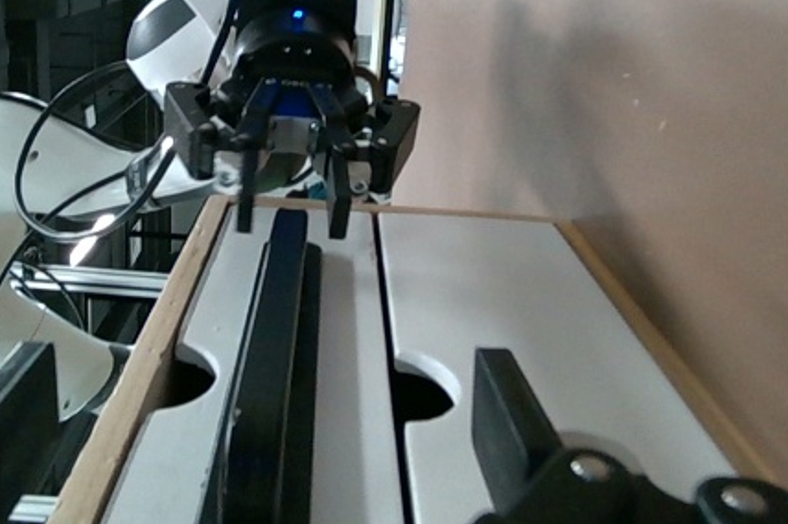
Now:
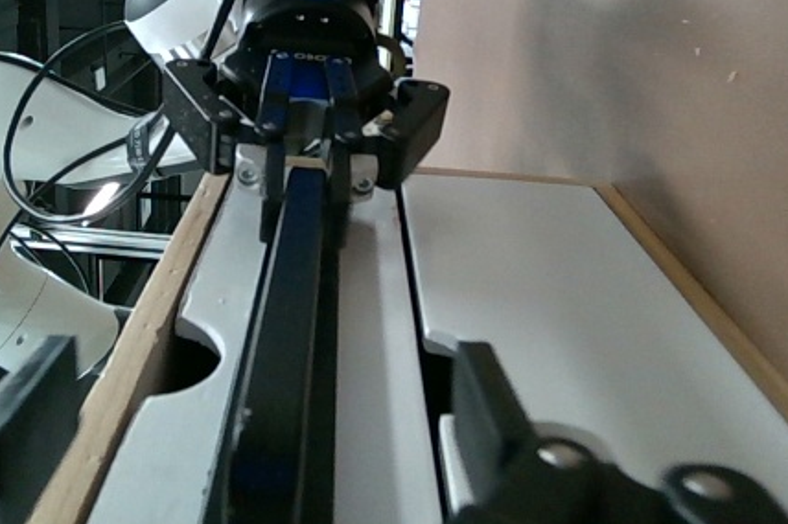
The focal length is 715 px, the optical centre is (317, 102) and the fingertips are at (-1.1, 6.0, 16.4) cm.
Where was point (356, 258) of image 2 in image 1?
[335, 289]
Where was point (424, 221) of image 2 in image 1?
[399, 255]
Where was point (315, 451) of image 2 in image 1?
[294, 451]
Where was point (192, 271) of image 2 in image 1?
[190, 302]
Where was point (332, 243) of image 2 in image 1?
[314, 276]
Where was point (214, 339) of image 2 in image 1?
[210, 361]
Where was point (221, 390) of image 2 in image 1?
[216, 404]
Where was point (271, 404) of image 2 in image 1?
[258, 408]
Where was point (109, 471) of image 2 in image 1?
[122, 470]
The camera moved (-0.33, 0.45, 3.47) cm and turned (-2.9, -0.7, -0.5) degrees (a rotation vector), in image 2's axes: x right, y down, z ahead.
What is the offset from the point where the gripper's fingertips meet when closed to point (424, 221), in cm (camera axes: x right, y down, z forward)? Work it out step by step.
Match in image 1: (399, 255)
Lens distortion: small
Without the rotation = (399, 255) rotated by (2.9, 0.7, 0.5) degrees = (406, 218)
Parallax in x = 406 - 424 = -18 px
Pixels from centre = 406 - 317 = 89 px
Depth = (focal length * move right - pixels from centre * move ahead) / parallax = (715 * (-0.33) - 89 * 3.47) / (-18) = (-235.95 - 308.83) / (-18) = -544.78 / (-18) = 30.3 cm
Right of the camera = (x - centre x) * depth / focal length = (424 - 317) * 30.3 / 715 = 4.5 cm
Down from the camera = (y - centre y) * depth / focal length = (221 - 102) * 30.3 / 715 = 5.0 cm
Offset = (right, down, depth) - fingertips = (4.5, 5.0, 30.3) - (-1.1, 6.0, 16.4) = (5.6, -1.0, 13.9) cm
If I closed now, would that point be between the fingertips? no
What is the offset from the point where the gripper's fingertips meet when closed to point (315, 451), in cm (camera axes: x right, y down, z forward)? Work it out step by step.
Match in image 1: (294, 451)
Lens distortion: small
Without the rotation = (294, 451) rotated by (2.9, 0.7, 0.5) degrees = (300, 407)
Parallax in y = 407 - 451 = -44 px
Pixels from centre = 407 - 102 = 305 px
Depth = (focal length * move down - pixels from centre * move ahead) / parallax = (715 * 0.45 - 305 * 3.47) / (-44) = (321.75 - 1058.35) / (-44) = -736.6 / (-44) = 16.7 cm
Right of the camera = (x - centre x) * depth / focal length = (315 - 317) * 16.7 / 715 = 0.0 cm
Down from the camera = (y - centre y) * depth / focal length = (451 - 102) * 16.7 / 715 = 8.2 cm
Offset = (right, down, depth) - fingertips = (0.0, 8.2, 16.7) - (-1.1, 6.0, 16.4) = (1.1, 2.2, 0.3) cm
If I closed now, would that point be between the fingertips? no
